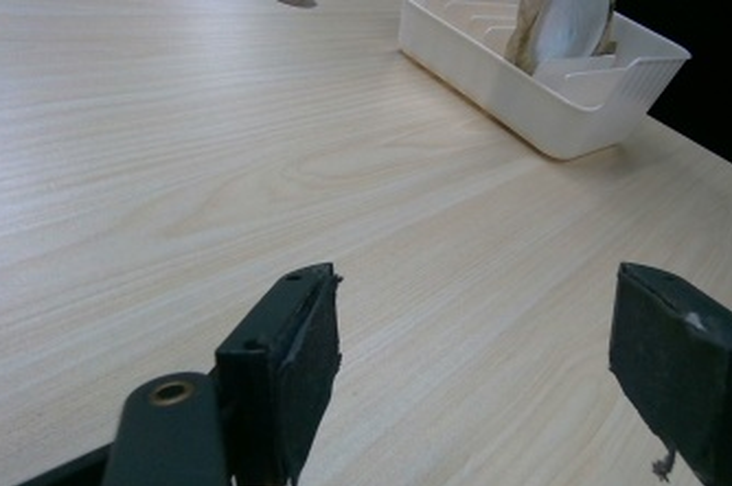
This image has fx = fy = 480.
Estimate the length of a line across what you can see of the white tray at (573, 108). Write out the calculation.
Real size ~ 20.6 cm
Edges: (421, 65), (658, 95)
Apparent size = sqrt((658 - 421)**2 + (95 - 65)**2) = 239 px
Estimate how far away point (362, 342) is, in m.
0.207
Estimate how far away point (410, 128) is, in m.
0.360
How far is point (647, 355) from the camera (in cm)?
8.7
